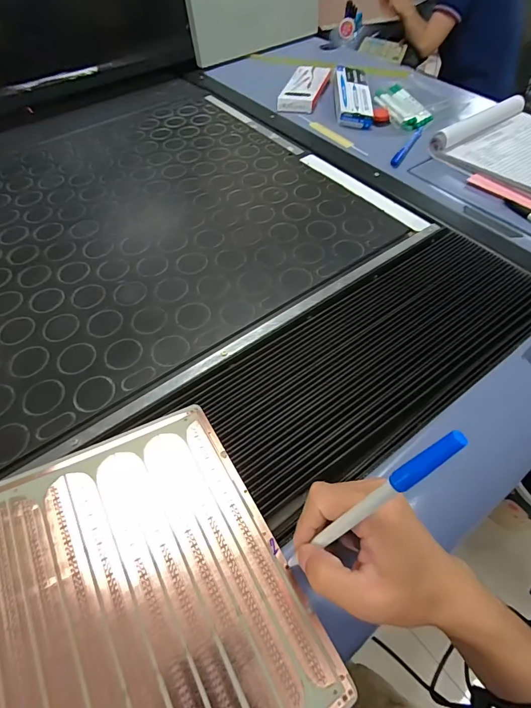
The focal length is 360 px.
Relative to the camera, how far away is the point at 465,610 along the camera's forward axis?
234 millimetres

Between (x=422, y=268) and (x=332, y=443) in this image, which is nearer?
(x=332, y=443)

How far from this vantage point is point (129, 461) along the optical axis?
0.308m

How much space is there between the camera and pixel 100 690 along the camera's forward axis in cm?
21.6

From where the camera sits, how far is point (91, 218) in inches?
21.63

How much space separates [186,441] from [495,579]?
4.269ft

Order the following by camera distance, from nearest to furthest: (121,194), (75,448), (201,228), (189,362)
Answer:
(75,448)
(189,362)
(201,228)
(121,194)

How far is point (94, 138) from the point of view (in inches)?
27.29

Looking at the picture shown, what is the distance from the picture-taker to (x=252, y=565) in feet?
0.893

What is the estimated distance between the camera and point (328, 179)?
0.580 metres

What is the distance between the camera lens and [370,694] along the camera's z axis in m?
0.397

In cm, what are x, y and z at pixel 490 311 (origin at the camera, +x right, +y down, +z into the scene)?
(25.1, -4.8, 40.3)

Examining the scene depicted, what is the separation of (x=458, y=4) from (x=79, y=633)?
185.9cm

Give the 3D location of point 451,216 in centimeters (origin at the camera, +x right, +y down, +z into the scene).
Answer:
(26.8, -19.8, 51.9)

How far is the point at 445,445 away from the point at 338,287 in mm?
292

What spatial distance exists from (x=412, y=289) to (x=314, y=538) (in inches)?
12.43

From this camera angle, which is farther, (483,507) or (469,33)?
(469,33)

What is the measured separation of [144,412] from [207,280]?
18.9cm

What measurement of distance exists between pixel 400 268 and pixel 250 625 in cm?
40.7

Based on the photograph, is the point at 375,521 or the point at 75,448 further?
the point at 75,448

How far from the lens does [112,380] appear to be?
38.1cm

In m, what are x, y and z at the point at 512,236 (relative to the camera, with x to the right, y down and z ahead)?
(0.334, -0.159, 0.488)

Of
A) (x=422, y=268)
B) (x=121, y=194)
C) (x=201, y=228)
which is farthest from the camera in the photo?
(x=121, y=194)
